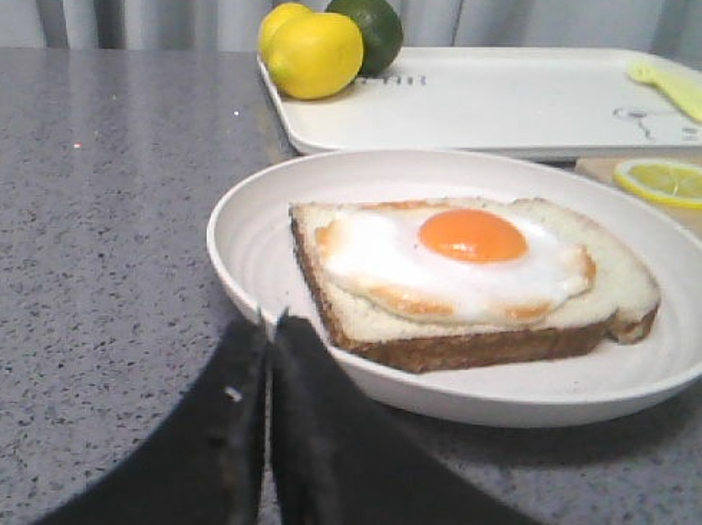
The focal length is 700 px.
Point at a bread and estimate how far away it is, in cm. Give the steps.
Position in the image: (618, 310)
Endpoints: (308, 289), (651, 278)
Apparent size = √((651 − 308)² + (289 − 278)²) = 343 px
Actual size ≈ 13.2 cm
Distance = focal length × actual size ÷ apparent size = 700 × 13.2 ÷ 343 = 26.9 cm
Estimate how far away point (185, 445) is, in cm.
7.9
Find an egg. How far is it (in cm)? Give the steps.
Position in the image: (445, 264)
Endpoints: (321, 258), (595, 271)
Apparent size = √((595 − 321)² + (271 − 258)²) = 274 px
Actual size ≈ 10.4 cm
Distance = focal length × actual size ÷ apparent size = 700 × 10.4 ÷ 274 = 26.6 cm
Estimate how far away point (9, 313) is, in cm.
26.9
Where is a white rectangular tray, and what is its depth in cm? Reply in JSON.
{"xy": [539, 103], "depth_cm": 54.5}
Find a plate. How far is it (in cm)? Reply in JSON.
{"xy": [691, 332], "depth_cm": 25.2}
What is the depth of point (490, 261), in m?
0.27
